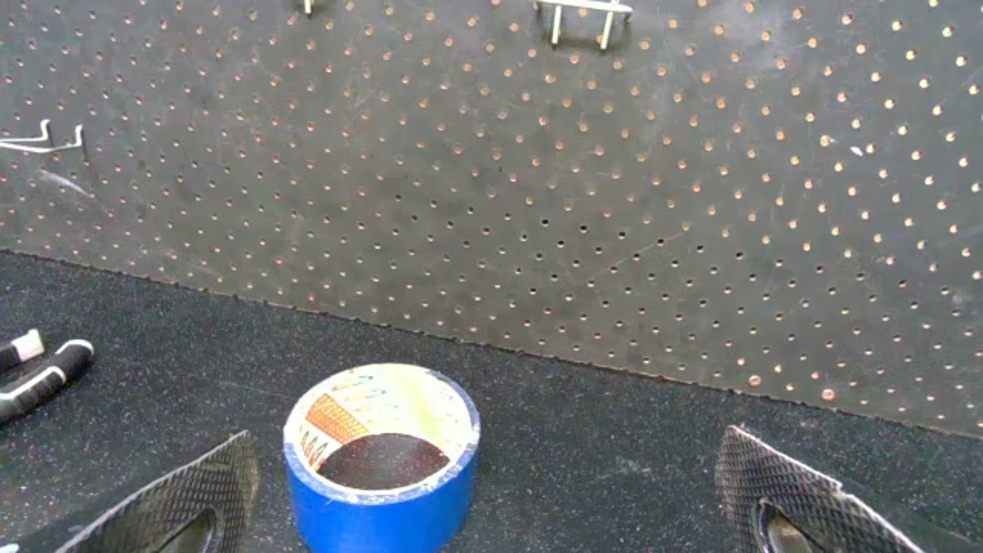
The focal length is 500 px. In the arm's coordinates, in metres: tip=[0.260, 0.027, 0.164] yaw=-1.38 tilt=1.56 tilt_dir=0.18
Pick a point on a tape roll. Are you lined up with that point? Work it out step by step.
Tape roll: at (381, 452)
Where the gripper would land if it went straight down: below the image
Gap right in the image ≈ -0.044 m
Gap up in the image ≈ 0.127 m
Image right, in the arm's axes = (cos(yaw), sin(yaw)) = (cos(-1.38), sin(-1.38)) = (0.190, -0.982)
Image up, in the arm's axes = (-sin(yaw), cos(yaw)) = (0.982, 0.190)
Move = gap right · image right + gap up · image up = -0.044 · (0.190, -0.982) + 0.127 · (0.982, 0.190) = (0.116, 0.067) m
Target = tip + move = (0.260, 0.027) + (0.116, 0.067) = (0.376, 0.094) m
Distance to move = √(0.116² + 0.067²) = 0.134 m
Lined up (within 0.02 m)? 0.134 ≥ 0.02, so no
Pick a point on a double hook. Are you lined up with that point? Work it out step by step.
Double hook: at (605, 29)
Where the gripper would land if it went straight down: below the image
Gap right in the image ≈ 0.055 m
Gap up in the image ≈ 0.245 m
Image right, in the arm's axes = (cos(yaw), sin(yaw)) = (cos(-1.38), sin(-1.38)) = (0.190, -0.982)
Image up, in the arm's axes = (-sin(yaw), cos(yaw)) = (0.982, 0.190)
Move = gap right · image right + gap up · image up = 0.055 · (0.190, -0.982) + 0.245 · (0.982, 0.190) = (0.251, -0.007) m
Target = tip + move = (0.260, 0.027) + (0.251, -0.007) = (0.511, 0.020) m
Distance to move = √(0.251² + (-0.007)²) = 0.251 m
Lined up (within 0.02 m)? 0.251 ≥ 0.02, so no
